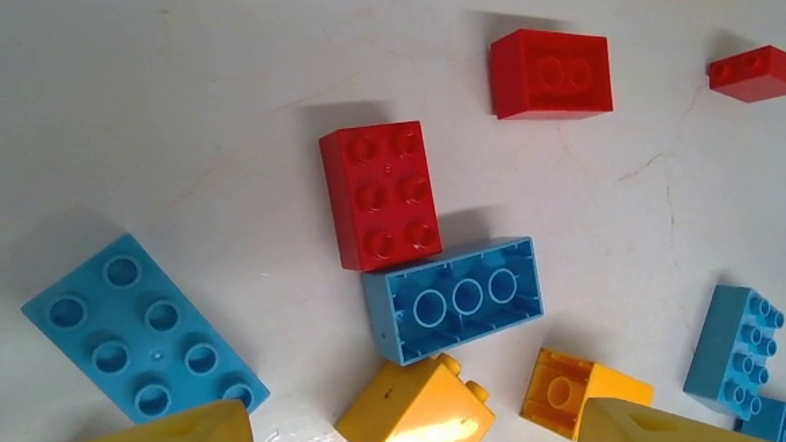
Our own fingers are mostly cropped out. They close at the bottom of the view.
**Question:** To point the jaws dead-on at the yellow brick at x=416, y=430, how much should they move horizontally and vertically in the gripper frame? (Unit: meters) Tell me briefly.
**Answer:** Go 0.001 meters to the right and 0.060 meters down.

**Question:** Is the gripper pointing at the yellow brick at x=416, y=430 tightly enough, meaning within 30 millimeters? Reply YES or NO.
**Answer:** NO

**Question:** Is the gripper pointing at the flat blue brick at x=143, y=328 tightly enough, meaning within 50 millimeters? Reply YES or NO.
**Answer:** NO

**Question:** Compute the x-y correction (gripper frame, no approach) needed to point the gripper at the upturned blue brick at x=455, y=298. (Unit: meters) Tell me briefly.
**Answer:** Shift 0.016 meters to the right and 0.036 meters down.

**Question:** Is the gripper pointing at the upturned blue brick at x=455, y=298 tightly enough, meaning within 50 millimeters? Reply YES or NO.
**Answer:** YES

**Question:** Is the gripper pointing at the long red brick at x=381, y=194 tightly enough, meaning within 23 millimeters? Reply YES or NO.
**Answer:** YES

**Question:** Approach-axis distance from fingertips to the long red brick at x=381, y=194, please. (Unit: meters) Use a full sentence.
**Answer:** To be level with the long red brick at x=381, y=194, the gripper must still advance 0.096 meters.

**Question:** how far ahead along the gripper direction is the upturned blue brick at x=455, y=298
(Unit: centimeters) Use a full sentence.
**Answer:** Projected onto the approach axis, the distance from the fingertips to the upturned blue brick at x=455, y=298 comes to 9.7 centimeters.

